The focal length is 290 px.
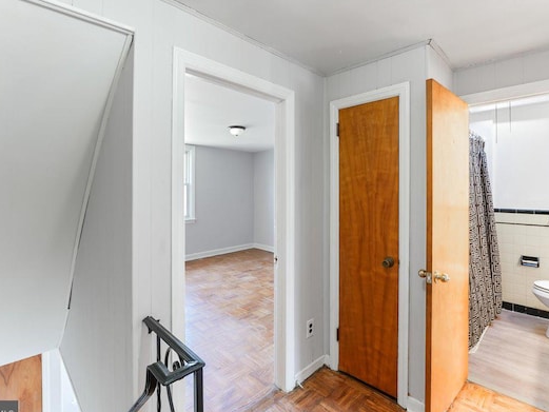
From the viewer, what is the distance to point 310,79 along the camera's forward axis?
220cm

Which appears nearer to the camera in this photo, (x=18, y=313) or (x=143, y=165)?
(x=143, y=165)

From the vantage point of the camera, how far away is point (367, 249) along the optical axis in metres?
2.07

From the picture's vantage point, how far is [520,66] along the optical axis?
6.15ft

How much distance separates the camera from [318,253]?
233 cm

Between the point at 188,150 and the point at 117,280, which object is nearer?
the point at 117,280

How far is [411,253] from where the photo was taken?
186 centimetres

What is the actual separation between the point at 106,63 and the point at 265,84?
91cm

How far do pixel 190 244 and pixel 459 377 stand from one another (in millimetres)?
5038

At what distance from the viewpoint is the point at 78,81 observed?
1264 mm

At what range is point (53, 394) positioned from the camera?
2.96 metres

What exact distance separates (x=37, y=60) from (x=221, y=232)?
555cm

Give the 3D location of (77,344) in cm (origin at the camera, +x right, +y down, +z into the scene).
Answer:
(-144, 101, 219)

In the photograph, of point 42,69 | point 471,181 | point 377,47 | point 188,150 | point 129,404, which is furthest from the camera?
point 188,150

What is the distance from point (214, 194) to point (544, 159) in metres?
5.46

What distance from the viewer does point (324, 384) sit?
7.05ft

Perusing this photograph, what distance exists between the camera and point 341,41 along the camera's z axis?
1784mm

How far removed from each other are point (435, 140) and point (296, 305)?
1.44 m

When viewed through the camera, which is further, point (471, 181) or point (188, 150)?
point (188, 150)

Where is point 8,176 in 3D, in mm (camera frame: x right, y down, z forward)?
(-1253, -141, 1399)

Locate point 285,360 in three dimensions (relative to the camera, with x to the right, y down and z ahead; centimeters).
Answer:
(8, 110, 207)

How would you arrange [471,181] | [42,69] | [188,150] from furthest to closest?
[188,150]
[471,181]
[42,69]

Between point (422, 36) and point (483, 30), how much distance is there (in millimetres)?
324
